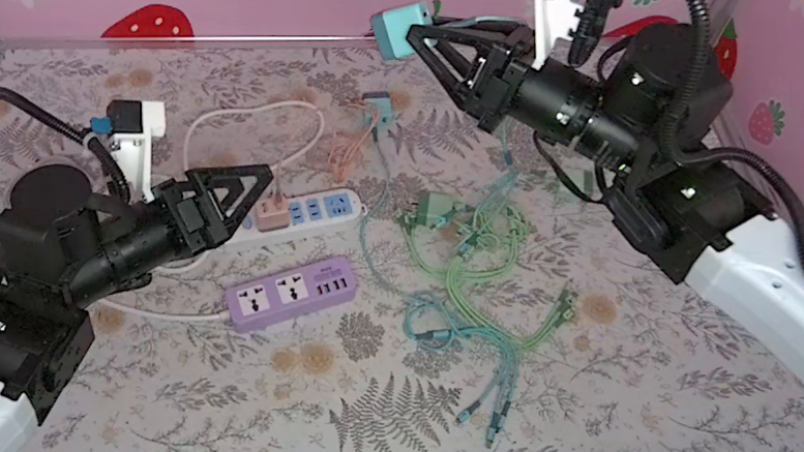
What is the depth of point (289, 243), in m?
1.004
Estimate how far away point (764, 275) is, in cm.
48.5
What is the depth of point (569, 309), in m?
0.943
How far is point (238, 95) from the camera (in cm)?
117.2
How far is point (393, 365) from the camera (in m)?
0.903
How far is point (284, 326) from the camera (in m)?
0.931
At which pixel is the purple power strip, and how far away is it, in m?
(278, 298), 0.926 m
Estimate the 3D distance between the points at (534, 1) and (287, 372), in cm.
55.0
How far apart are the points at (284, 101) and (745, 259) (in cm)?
75.5
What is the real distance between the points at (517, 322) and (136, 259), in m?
0.531
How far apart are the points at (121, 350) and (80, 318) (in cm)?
38.2
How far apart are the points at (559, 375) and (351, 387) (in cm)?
24.6
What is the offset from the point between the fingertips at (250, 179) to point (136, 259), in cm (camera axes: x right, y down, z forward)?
-8.7, 5.7, -8.7
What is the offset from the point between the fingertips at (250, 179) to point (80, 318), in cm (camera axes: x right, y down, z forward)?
-11.7, 9.1, -14.0
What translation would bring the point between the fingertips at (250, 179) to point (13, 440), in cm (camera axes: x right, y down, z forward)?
-14.9, 16.2, -18.6
